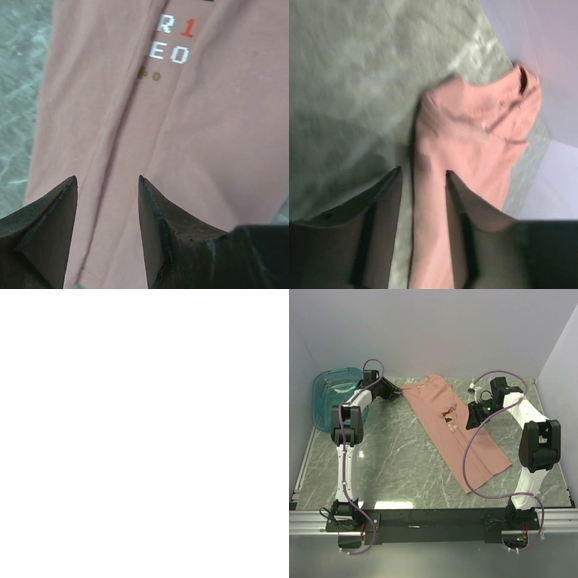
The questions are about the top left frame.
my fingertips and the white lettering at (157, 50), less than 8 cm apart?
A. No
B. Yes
A
